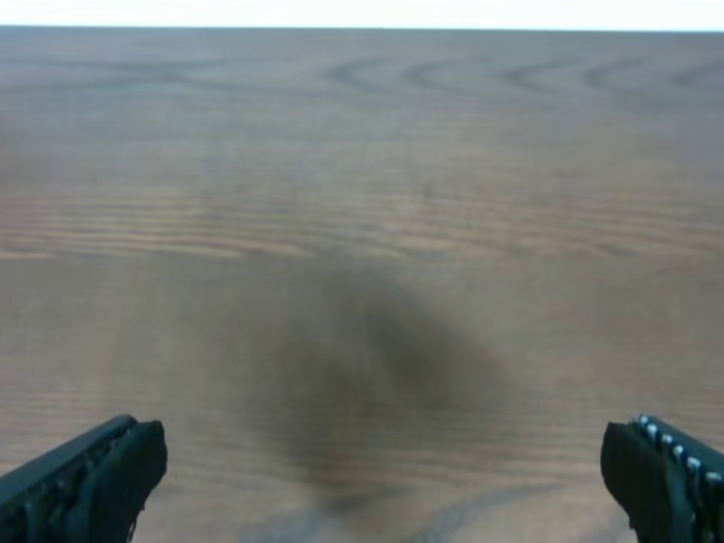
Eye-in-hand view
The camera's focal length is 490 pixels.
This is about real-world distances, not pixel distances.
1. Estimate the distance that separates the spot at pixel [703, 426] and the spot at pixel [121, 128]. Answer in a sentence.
The distance from the spot at pixel [703, 426] to the spot at pixel [121, 128] is 57.4 centimeters.
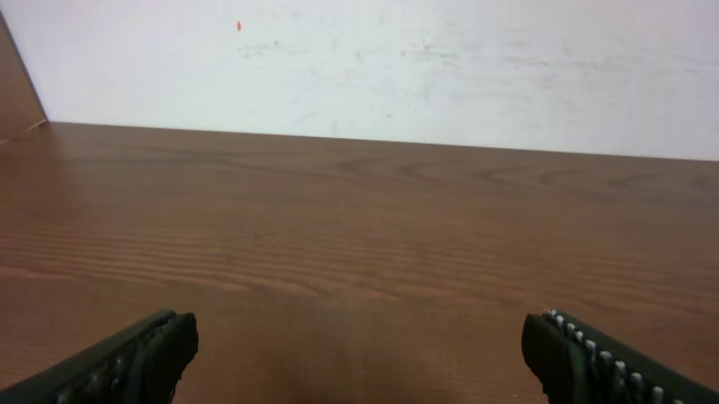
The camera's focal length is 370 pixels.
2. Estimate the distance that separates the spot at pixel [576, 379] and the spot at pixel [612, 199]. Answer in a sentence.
The distance from the spot at pixel [576, 379] to the spot at pixel [612, 199] is 51.4 centimeters.
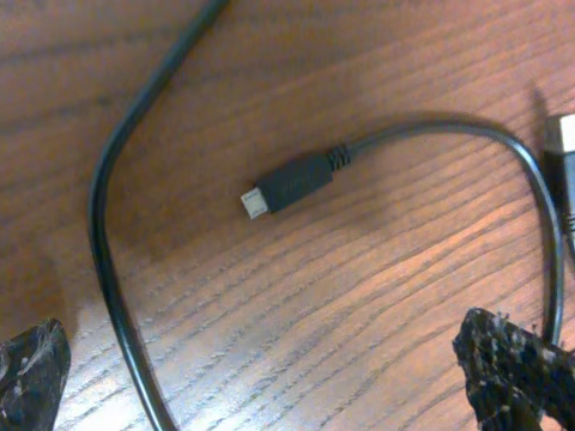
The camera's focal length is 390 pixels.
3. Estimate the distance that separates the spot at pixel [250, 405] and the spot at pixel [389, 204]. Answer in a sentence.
The distance from the spot at pixel [250, 405] to the spot at pixel [389, 204] is 7.8 centimeters.
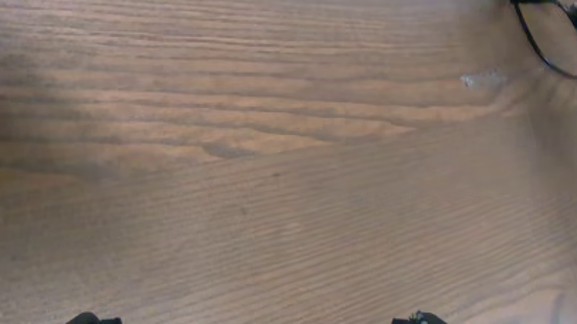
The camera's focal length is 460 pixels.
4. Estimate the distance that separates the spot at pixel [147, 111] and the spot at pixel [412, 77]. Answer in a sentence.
The distance from the spot at pixel [147, 111] to the spot at pixel [412, 77] is 26.4 centimeters.
